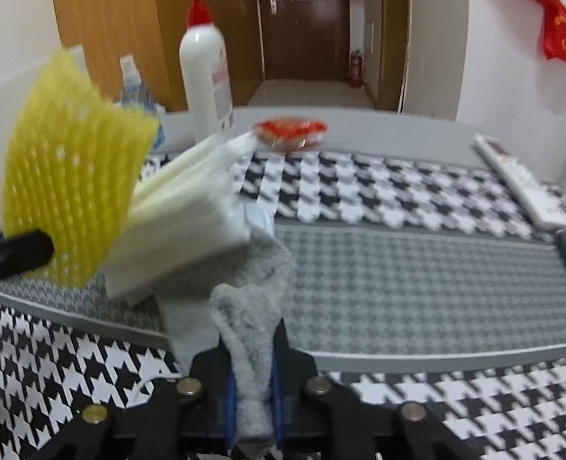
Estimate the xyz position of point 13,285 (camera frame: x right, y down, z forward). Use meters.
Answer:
(-0.235, 0.046, 0.192)

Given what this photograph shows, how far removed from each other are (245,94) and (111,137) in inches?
114.71

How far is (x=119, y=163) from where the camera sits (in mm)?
95

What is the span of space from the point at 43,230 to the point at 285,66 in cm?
386.8

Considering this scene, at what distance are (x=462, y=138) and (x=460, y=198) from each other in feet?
0.600

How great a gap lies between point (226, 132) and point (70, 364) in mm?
280

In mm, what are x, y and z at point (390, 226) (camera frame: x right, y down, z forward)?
(87, -3, 240)

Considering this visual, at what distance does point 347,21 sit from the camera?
2962 mm

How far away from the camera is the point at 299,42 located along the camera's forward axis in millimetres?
3201

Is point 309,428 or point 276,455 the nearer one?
point 309,428

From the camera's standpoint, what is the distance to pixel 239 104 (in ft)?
8.255

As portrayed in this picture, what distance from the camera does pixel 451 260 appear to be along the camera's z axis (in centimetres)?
21.0

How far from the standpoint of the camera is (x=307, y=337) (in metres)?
0.167

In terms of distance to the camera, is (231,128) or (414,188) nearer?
(414,188)

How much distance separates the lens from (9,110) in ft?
0.510

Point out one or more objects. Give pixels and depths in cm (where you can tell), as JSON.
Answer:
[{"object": "remote", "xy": [520, 185]}, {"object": "grey sock", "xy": [252, 307], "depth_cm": 9.7}, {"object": "net", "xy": [75, 175]}]

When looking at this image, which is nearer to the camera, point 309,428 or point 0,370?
point 309,428

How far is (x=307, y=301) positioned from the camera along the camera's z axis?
18.7 centimetres
